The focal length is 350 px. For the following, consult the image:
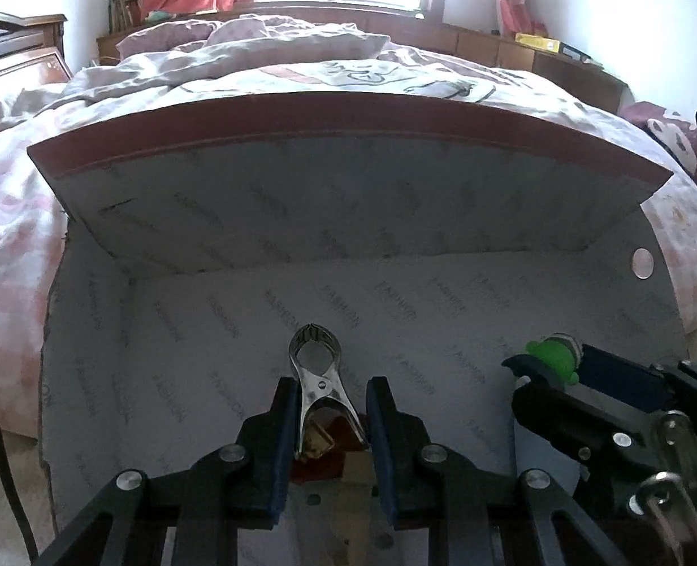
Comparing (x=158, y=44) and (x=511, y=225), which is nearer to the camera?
(x=511, y=225)

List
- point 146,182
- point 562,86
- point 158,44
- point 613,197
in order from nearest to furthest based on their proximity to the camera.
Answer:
1. point 146,182
2. point 613,197
3. point 158,44
4. point 562,86

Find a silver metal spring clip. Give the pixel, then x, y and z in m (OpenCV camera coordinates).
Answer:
[318,371], at (-0.012, 0.035, 0.134)

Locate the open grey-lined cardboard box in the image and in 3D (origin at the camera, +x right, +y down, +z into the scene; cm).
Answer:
(437, 213), at (3.8, -3.0, 14.3)

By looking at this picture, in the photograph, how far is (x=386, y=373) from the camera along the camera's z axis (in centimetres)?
14.3

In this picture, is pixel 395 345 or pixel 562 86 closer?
pixel 395 345

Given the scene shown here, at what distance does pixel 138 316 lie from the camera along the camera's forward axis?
0.14m

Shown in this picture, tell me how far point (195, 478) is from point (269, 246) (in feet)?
0.33

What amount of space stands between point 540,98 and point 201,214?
40.1 centimetres

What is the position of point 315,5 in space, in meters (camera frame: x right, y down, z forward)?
(-0.173, -1.716, 1.627)

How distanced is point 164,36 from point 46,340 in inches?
42.42

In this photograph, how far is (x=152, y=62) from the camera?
0.35m

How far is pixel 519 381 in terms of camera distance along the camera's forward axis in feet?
0.41

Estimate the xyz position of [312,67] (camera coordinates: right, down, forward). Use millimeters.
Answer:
(-33, -218, 300)

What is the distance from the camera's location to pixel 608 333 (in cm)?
17.2

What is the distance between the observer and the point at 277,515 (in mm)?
64

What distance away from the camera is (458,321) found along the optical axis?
0.16 metres

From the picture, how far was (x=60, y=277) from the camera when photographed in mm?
89

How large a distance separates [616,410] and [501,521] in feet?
0.49
